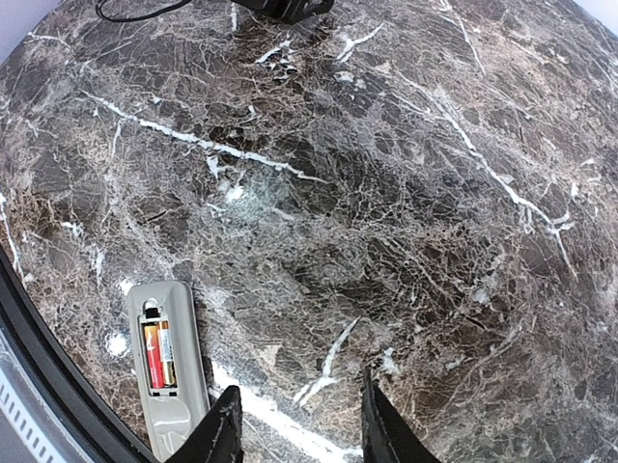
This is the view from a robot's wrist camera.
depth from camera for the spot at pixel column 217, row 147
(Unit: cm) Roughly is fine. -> 25
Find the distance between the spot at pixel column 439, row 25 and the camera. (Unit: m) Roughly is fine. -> 0.26
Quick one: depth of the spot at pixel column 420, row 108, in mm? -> 243
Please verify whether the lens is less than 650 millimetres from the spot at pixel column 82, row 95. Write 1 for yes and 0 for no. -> 1
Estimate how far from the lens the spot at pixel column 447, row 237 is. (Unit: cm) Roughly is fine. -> 22
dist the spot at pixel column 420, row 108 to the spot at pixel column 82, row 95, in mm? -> 332
